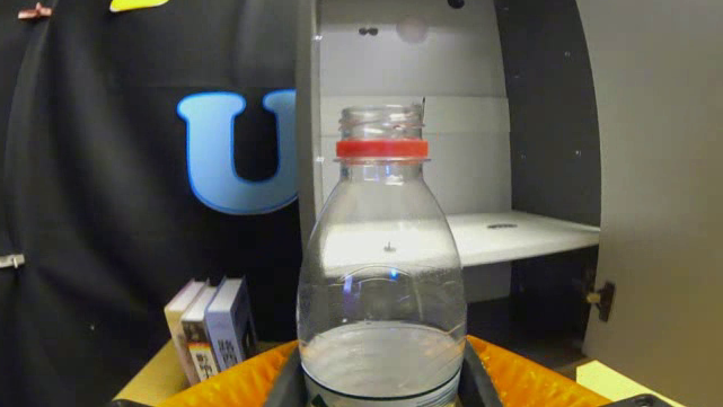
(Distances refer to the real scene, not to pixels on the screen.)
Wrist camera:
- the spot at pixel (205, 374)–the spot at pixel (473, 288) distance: 18.0 inches
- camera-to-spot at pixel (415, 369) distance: 3.8 inches
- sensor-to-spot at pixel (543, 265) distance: 19.6 inches
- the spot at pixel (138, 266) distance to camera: 27.2 inches
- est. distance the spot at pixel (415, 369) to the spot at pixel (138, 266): 31.4 inches
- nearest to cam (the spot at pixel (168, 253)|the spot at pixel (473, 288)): the spot at pixel (473, 288)
